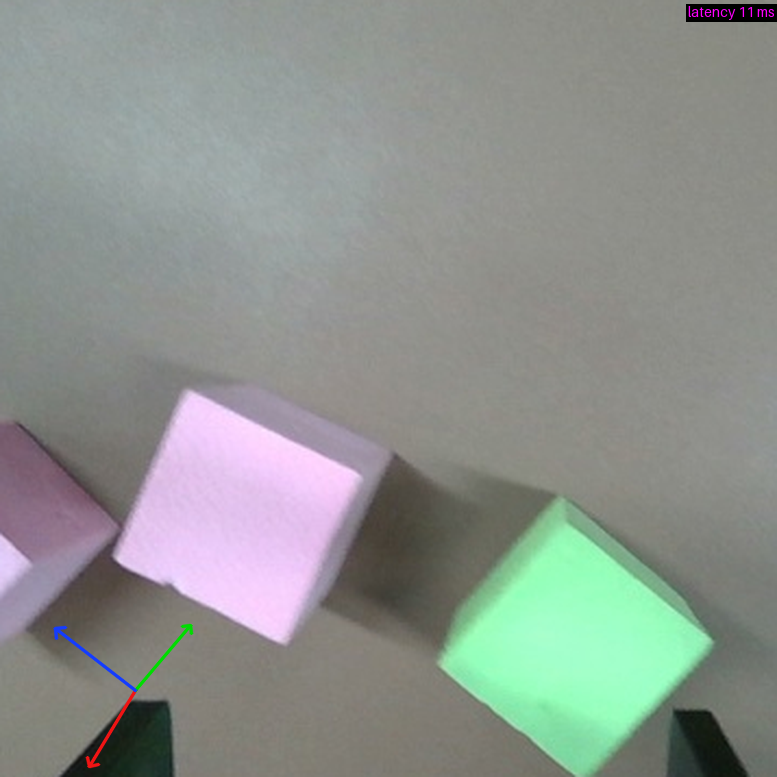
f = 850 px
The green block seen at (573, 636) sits 10.2 cm from the gripper's fingertips.
